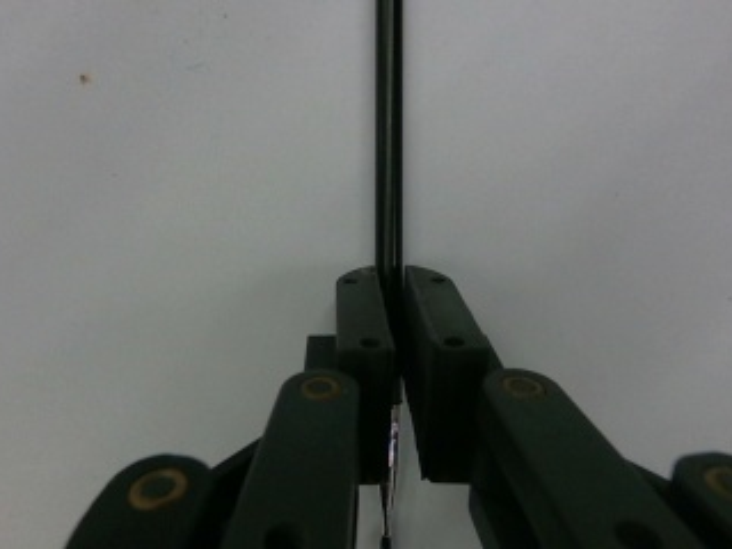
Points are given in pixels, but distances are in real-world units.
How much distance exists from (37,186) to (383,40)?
8.3cm

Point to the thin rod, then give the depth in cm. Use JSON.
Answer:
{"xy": [387, 126], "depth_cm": 10.8}

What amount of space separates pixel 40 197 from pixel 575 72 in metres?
0.122

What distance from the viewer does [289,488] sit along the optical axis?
5.1 centimetres

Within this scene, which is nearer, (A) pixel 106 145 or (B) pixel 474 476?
(B) pixel 474 476

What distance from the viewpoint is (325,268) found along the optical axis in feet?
0.364

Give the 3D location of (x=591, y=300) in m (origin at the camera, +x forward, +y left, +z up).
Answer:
(0.113, -0.050, -0.006)

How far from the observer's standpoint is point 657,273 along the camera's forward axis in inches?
4.43

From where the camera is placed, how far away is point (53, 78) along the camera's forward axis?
4.20 inches

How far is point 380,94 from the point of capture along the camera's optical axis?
10.8 cm

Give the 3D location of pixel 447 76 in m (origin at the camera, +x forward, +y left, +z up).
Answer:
(0.109, -0.018, 0.043)

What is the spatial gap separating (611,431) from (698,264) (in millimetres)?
42

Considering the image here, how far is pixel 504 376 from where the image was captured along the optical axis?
0.072 metres

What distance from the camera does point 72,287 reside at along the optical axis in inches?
4.32

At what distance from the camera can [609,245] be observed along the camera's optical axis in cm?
11.2

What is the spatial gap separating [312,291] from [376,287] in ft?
0.080

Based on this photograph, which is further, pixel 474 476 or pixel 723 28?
pixel 723 28

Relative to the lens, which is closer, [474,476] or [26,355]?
[474,476]
